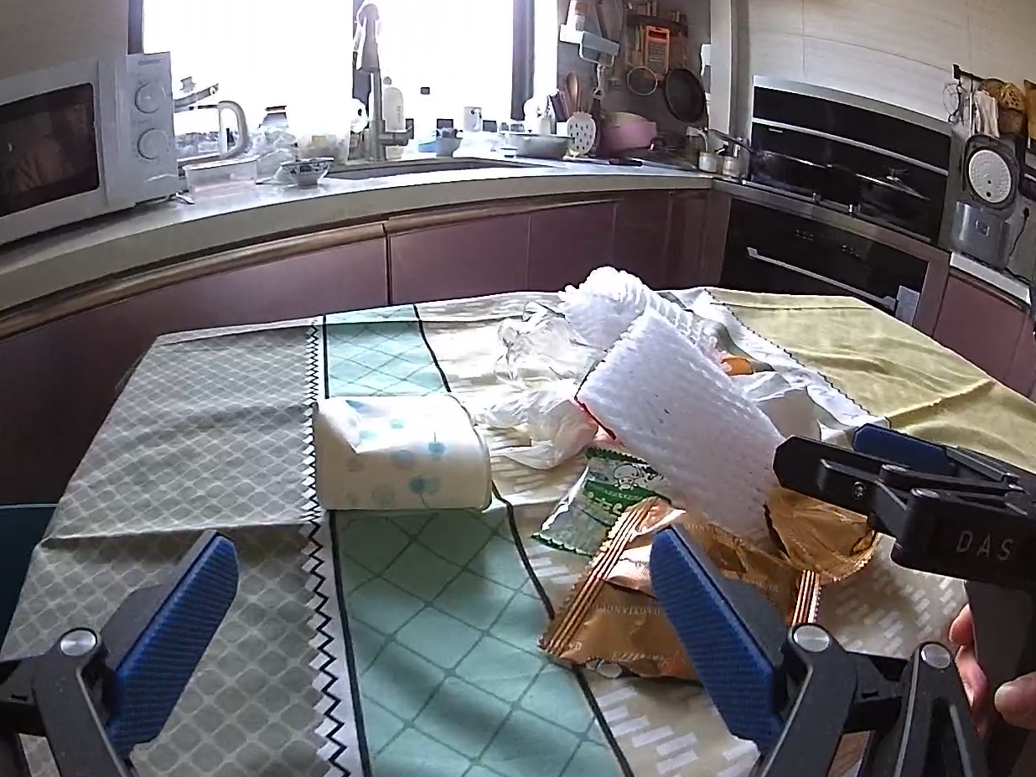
(1) In terms of the image's left and right, which way does the paper cup at x=399, y=456 go to reach the green packet at x=591, y=507?
Solution: right
(2) Is the paper cup at x=399, y=456 under 40 millimeters wide?
Solution: no
